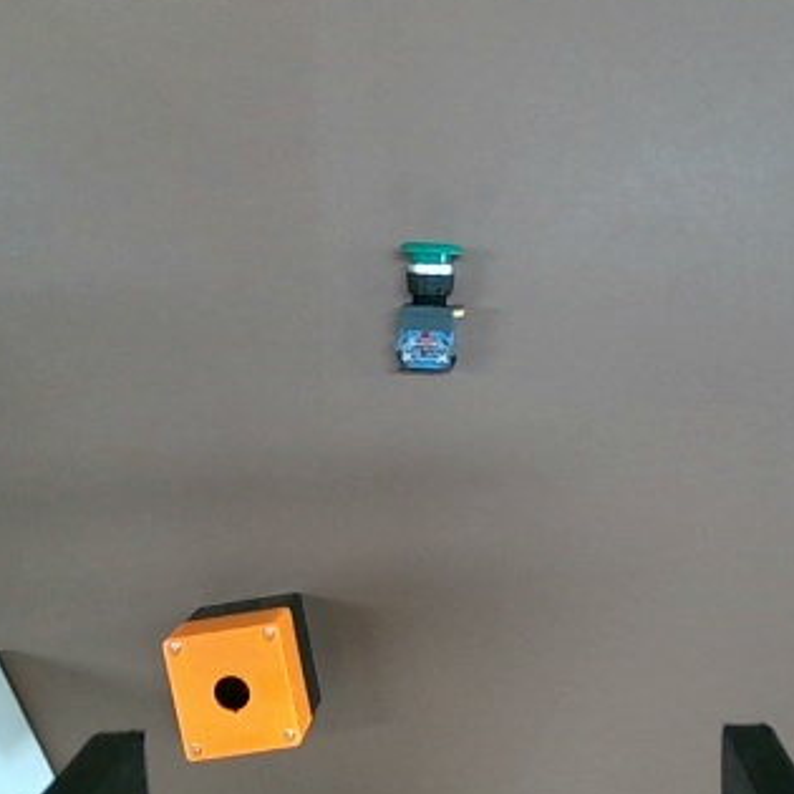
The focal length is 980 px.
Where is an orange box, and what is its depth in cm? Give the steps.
Position in the image: (238, 661)
Edge pixels: (229, 605), (256, 752)
Apparent size = √((256 − 229)² + (752 − 605)²) = 149 px
Actual size ≈ 9.2 cm
Distance from the camera = focal length × actual size / apparent size = 980 × 9.2 / 149 = 60.5 cm
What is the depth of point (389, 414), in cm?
63.1
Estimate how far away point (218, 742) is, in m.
0.597
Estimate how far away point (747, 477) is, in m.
0.629
